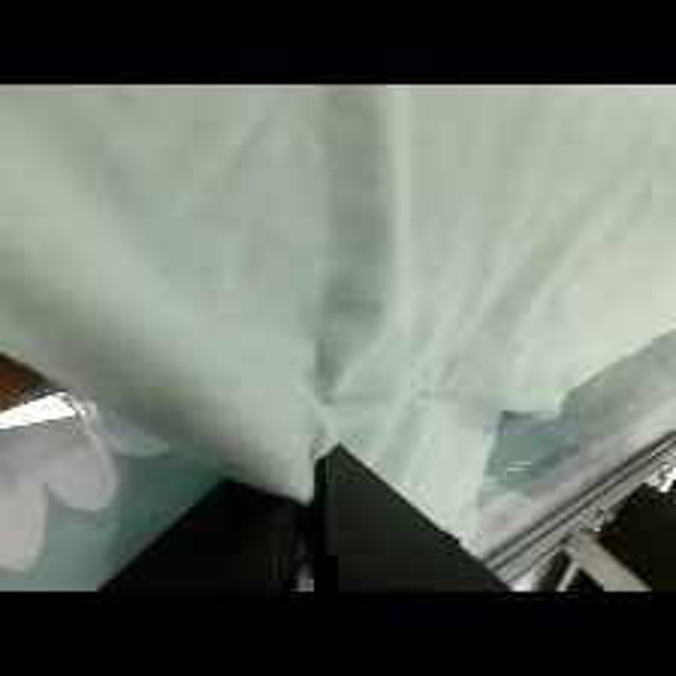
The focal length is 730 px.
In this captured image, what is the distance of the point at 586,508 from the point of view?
50.1 centimetres

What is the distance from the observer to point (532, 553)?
18.45 inches
